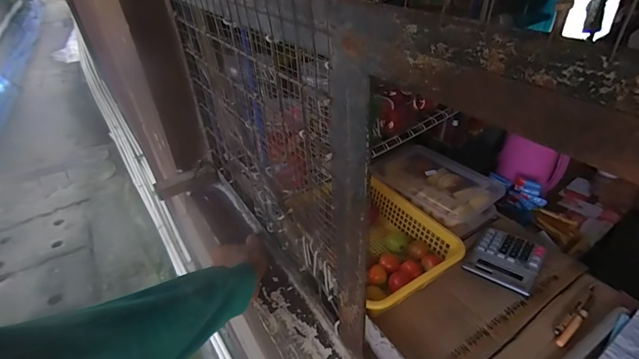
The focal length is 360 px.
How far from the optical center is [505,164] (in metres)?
1.062

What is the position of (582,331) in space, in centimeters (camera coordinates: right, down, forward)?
(40.1, 23.2, 55.3)

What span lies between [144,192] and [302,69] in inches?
99.22

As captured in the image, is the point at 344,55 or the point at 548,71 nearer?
the point at 548,71

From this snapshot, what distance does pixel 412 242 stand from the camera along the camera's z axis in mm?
692

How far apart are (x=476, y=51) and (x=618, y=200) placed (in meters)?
1.244

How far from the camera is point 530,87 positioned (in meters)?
0.157

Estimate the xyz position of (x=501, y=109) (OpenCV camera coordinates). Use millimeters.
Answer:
(86, -33, 173)

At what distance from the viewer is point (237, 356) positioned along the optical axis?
1.464m

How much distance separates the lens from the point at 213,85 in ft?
2.035

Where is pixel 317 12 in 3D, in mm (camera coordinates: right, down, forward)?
(-2, -123, 269)

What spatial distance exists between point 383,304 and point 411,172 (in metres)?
0.346

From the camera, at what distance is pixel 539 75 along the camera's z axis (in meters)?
0.151

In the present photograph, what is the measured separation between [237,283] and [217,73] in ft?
1.059

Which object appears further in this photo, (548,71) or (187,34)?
(187,34)

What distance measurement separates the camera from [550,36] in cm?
14.2

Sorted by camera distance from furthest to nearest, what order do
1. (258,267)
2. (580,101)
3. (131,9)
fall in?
(131,9) → (258,267) → (580,101)

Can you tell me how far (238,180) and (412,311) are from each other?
0.407 meters

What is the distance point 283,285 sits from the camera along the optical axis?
0.582 m

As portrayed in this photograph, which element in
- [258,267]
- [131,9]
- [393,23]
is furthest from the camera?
[131,9]

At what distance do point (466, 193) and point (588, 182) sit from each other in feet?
2.568

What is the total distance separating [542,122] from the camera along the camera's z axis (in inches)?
6.20
